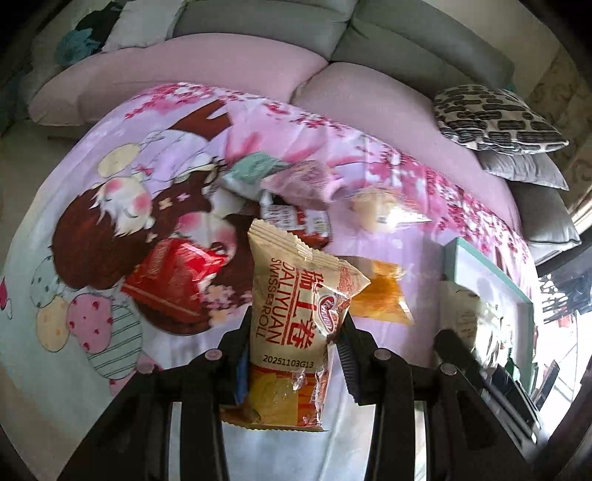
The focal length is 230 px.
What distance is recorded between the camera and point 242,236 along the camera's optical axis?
0.221m

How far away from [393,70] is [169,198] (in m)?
0.917

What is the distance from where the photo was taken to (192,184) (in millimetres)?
229

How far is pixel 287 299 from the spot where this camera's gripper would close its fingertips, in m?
0.045

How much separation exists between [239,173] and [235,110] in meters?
0.178

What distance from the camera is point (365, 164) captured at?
1.025 ft

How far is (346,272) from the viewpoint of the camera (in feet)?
0.340

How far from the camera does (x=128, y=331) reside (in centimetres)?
15.6

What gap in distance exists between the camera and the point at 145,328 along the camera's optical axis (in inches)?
6.40

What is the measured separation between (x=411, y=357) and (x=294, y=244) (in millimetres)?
199

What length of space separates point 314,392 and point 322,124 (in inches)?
14.68

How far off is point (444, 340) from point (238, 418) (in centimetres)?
13.3

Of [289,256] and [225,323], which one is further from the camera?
[225,323]

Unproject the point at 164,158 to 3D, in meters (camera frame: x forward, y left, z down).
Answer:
(0.229, 0.162, -0.119)

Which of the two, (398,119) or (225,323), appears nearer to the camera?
(225,323)

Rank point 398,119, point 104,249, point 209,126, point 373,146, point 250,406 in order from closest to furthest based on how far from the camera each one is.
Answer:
point 250,406, point 104,249, point 209,126, point 373,146, point 398,119

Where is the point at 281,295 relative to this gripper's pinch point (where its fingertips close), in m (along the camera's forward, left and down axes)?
(-0.041, 0.005, -0.019)

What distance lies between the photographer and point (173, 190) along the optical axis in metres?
0.221

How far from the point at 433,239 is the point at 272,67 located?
1.858ft

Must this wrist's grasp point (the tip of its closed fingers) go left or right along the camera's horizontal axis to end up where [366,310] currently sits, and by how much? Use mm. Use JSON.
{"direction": "right", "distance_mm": 61}

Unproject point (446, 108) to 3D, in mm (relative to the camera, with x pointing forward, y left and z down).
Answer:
(438, -431, -414)

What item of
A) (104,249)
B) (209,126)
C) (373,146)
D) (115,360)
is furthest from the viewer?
(373,146)

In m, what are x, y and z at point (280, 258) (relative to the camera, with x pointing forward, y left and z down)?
(0.096, 0.006, 0.002)

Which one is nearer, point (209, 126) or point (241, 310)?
point (241, 310)

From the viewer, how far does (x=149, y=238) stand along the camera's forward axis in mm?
197

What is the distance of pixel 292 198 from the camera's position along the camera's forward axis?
20.8 cm

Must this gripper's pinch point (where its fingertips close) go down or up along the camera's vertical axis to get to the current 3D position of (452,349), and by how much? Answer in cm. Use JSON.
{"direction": "down", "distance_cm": 2.7}
